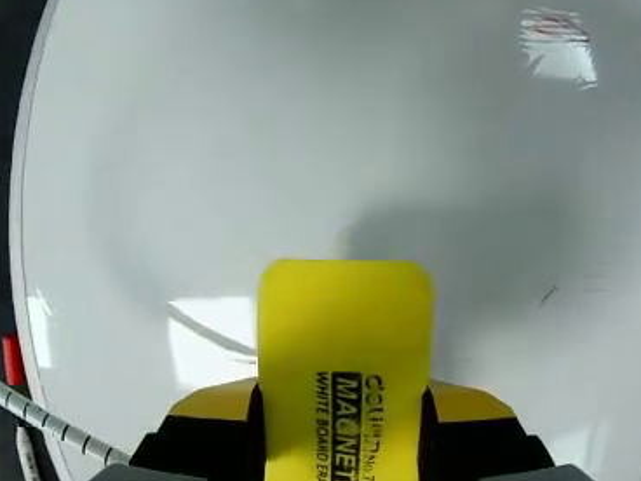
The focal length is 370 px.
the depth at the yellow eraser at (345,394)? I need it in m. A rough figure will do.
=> 0.09 meters
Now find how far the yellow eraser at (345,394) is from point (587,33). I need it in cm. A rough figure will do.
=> 25 centimeters
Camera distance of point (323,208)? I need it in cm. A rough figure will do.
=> 18 centimeters
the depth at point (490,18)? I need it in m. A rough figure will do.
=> 0.17 meters
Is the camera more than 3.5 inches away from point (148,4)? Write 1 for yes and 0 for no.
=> 1
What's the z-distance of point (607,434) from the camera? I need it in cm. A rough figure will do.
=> 16 centimeters
